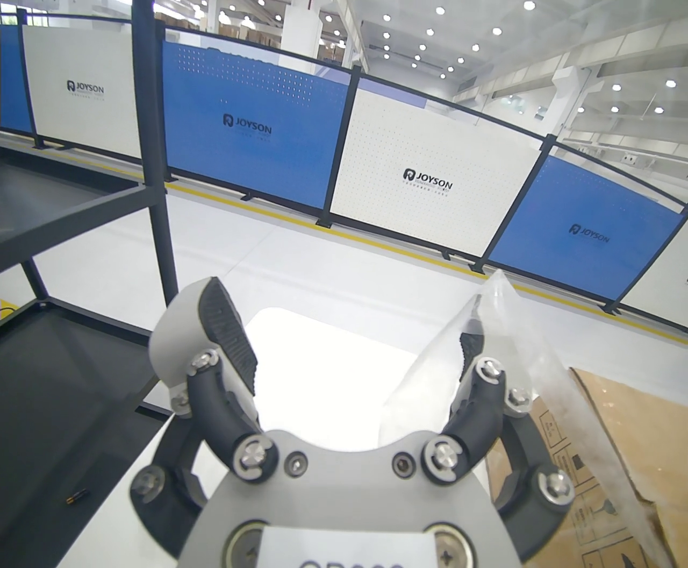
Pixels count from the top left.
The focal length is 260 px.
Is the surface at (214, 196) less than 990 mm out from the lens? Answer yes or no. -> No
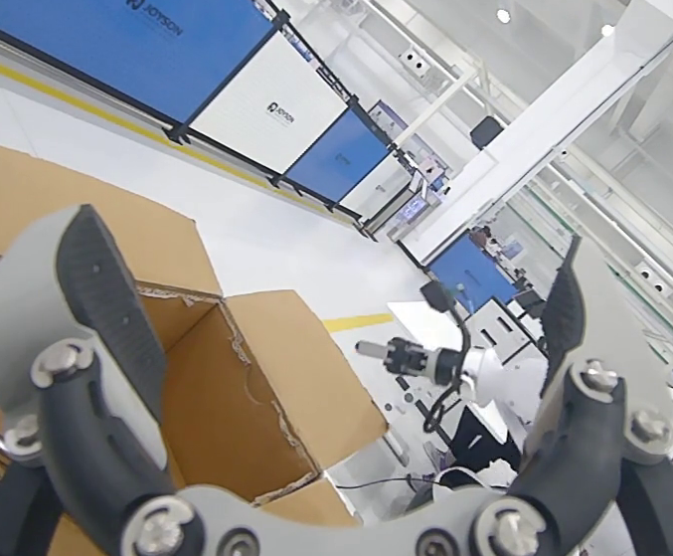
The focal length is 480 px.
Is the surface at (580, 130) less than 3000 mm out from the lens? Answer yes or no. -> No
